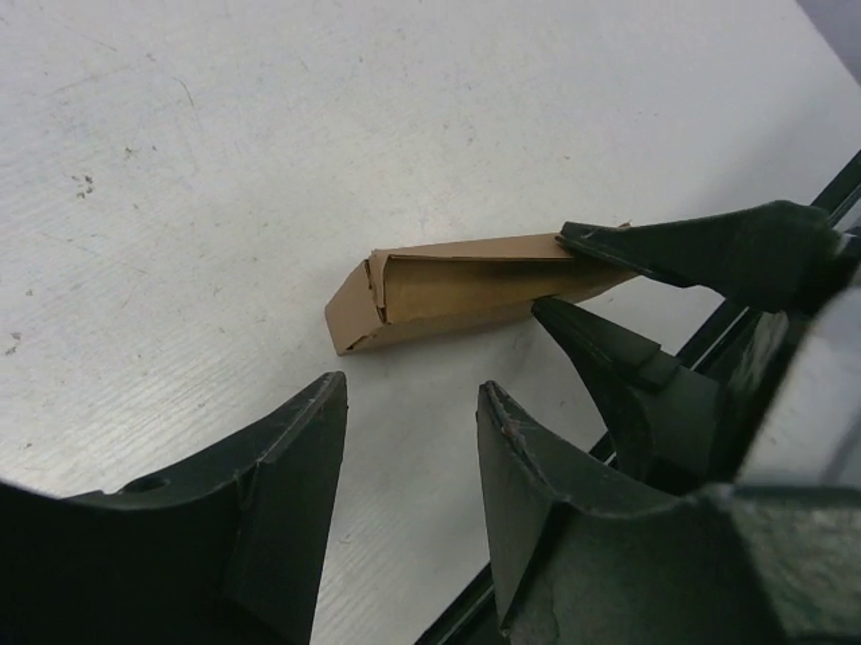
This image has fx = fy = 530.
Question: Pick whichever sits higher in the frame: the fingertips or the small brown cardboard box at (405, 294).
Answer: In the frame, the small brown cardboard box at (405, 294) appears higher than the fingertips.

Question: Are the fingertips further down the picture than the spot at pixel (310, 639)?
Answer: No.

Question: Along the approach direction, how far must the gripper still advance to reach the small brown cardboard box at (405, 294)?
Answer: Measured along the approach axis, the fingertips are short of the small brown cardboard box at (405, 294) by 5.8 centimeters.

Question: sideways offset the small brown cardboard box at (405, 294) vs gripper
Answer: For the fingers to line up with the small brown cardboard box at (405, 294), the hand should shift 0.4 centimeters to the left.

